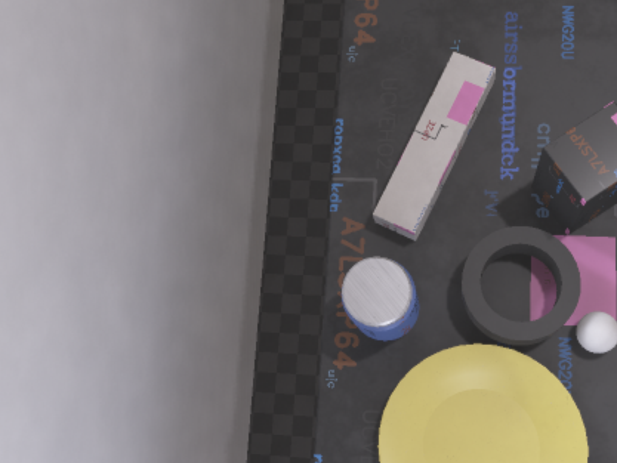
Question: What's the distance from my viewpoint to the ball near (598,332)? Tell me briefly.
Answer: About 86.5 cm from the camera.

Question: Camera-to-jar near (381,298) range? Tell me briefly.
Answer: About 83.4 cm from the camera.

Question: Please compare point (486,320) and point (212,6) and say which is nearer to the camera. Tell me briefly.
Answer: Point (486,320) is closer.

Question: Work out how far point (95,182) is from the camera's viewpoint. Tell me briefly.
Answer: It's 96.2 cm away.

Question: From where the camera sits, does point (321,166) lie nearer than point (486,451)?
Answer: Nope

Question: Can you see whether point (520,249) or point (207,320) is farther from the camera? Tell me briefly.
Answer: I think point (207,320).

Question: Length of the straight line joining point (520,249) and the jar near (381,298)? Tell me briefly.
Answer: Roughly 16.9 cm in a straight line.

